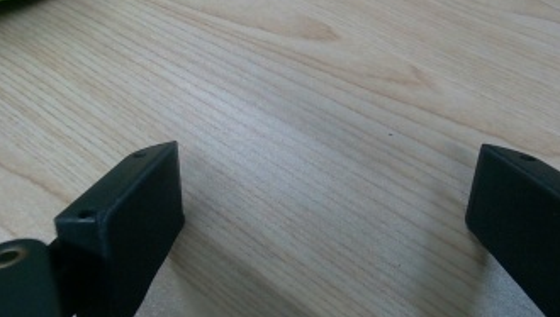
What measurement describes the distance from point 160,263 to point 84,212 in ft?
0.078

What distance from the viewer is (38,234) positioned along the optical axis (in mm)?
103

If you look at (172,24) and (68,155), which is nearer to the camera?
(68,155)

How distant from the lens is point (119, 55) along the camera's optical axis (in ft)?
0.430

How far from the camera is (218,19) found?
13.8 centimetres

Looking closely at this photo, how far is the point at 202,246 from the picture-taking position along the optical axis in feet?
0.329

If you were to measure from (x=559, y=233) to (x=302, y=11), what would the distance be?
10.9cm

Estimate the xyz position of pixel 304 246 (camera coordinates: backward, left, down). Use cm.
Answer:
(-10.0, -0.7, 2.4)

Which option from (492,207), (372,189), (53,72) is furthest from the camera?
(53,72)

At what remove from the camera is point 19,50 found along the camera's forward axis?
13.3 centimetres

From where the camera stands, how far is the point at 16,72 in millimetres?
129

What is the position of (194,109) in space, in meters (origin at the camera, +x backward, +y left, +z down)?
(-0.120, 0.028, -0.016)

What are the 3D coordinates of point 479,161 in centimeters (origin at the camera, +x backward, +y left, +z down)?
(-8.5, -4.7, 0.1)

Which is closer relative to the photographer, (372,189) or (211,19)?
(372,189)

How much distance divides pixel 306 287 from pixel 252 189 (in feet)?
0.101

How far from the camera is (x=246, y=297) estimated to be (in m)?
0.094

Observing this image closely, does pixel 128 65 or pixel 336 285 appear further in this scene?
pixel 128 65

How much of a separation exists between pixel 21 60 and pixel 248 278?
112 millimetres

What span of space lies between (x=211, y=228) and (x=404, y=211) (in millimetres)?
54

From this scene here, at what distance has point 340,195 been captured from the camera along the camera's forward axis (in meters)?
0.106

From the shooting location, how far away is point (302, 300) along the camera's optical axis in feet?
0.307

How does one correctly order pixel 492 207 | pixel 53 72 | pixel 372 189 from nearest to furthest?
pixel 492 207 → pixel 372 189 → pixel 53 72
